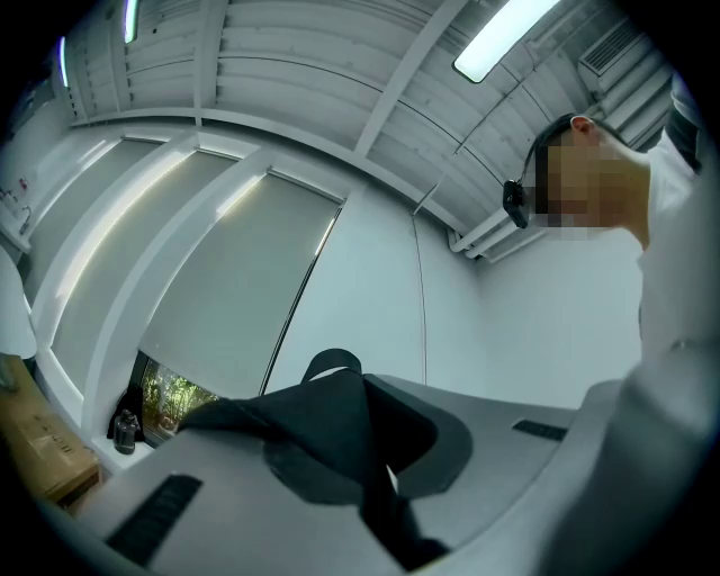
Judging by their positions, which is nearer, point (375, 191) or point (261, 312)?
point (261, 312)

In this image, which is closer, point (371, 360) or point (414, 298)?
point (371, 360)

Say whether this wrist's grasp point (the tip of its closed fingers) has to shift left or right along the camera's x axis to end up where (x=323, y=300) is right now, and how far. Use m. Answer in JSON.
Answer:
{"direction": "left", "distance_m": 0.182}

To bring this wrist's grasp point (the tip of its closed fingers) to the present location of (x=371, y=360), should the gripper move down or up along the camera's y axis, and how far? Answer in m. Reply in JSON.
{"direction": "down", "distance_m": 0.305}

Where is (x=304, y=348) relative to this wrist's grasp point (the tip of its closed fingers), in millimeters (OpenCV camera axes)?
(-246, 211, 591)

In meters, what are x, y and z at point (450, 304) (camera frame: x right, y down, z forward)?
(0.698, 0.125, 1.199)

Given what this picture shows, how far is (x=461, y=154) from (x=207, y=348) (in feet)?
7.272

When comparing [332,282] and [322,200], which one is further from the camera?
[322,200]

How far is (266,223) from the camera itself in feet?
3.534

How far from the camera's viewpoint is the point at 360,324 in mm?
852

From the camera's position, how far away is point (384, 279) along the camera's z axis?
1030mm

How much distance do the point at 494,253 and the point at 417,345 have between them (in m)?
1.355

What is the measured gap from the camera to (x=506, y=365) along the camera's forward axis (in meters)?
1.013

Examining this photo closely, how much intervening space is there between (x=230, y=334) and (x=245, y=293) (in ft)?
0.799

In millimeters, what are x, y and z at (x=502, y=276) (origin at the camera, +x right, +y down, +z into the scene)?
(1378, -113, 1349)

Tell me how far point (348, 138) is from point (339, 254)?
114.1cm

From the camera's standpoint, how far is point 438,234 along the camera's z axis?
155.9cm

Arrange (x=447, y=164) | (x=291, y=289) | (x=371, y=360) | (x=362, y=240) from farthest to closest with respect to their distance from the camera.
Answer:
1. (x=447, y=164)
2. (x=362, y=240)
3. (x=291, y=289)
4. (x=371, y=360)

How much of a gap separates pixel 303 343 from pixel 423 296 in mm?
814

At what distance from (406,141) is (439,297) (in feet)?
4.354

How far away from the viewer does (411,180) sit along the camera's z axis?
141.1 centimetres

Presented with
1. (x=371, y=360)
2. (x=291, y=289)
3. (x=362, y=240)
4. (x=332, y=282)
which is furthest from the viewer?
(x=362, y=240)

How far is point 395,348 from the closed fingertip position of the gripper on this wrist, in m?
0.829

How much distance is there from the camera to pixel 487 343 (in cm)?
123.1

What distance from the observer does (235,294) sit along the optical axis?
82.8cm

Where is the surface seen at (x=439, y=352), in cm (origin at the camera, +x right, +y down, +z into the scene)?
(50.7, 40.9, 97.5)

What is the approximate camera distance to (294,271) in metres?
1.024
